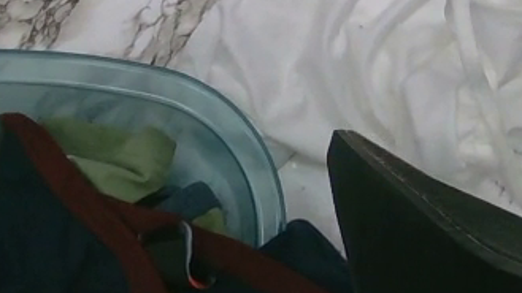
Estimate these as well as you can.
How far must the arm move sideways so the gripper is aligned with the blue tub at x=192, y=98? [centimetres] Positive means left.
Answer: -1.2
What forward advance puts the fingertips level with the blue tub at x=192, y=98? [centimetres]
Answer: 9.6
